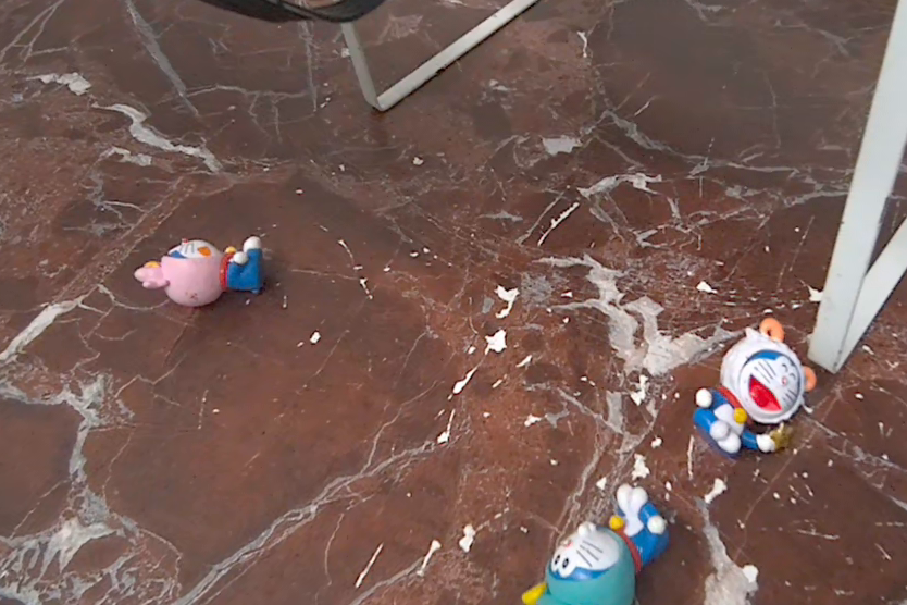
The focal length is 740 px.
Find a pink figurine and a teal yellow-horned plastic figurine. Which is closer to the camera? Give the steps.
Pink figurine: at (196, 272), depth ≈ 33.1 cm
Teal yellow-horned plastic figurine: at (587, 590), depth ≈ 22.5 cm
Depths: 22.5 < 33.1
Closer to the camera: teal yellow-horned plastic figurine
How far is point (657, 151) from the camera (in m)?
0.389
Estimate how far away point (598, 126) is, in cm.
40.7
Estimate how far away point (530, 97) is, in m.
0.429
